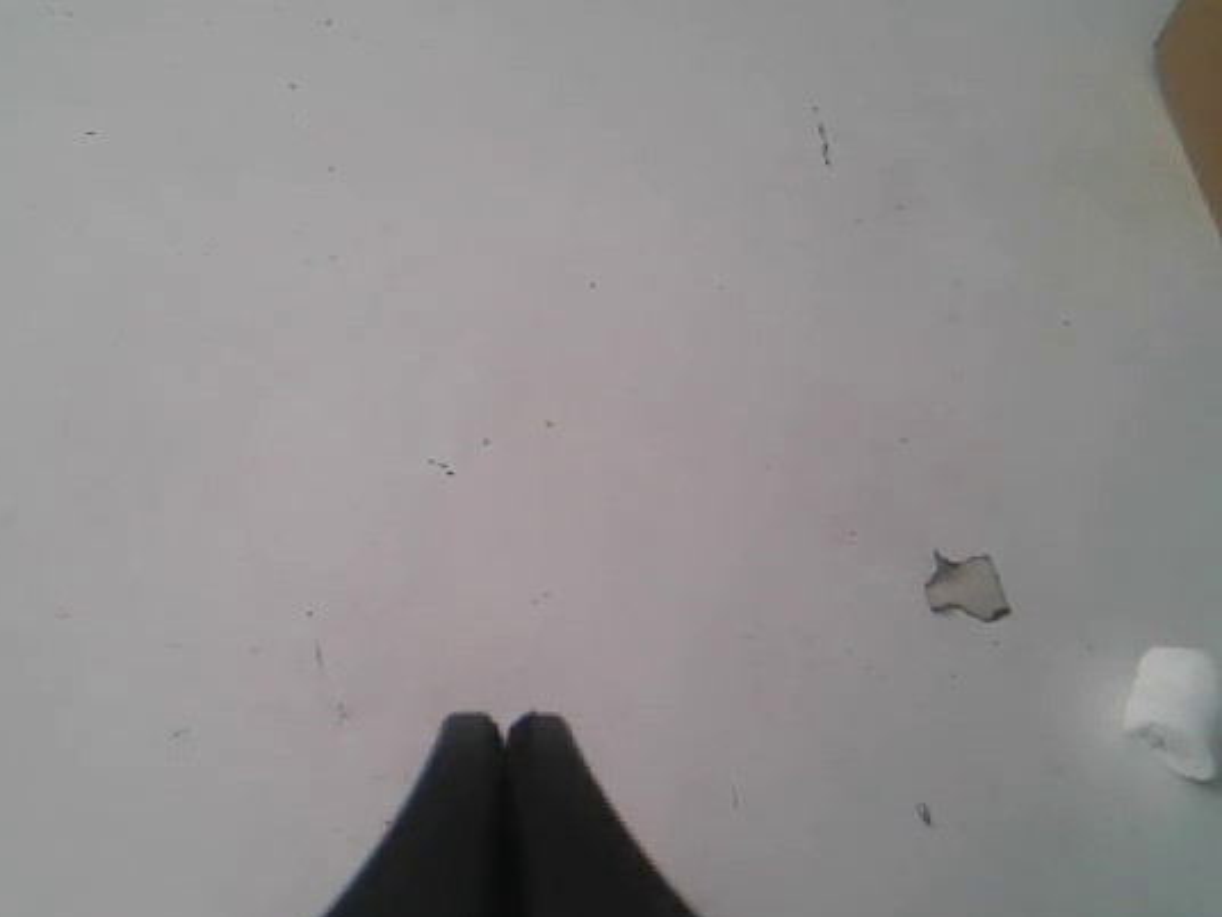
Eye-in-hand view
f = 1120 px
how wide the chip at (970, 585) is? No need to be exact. Approx. 2 centimeters.
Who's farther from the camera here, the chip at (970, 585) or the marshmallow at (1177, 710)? The chip.
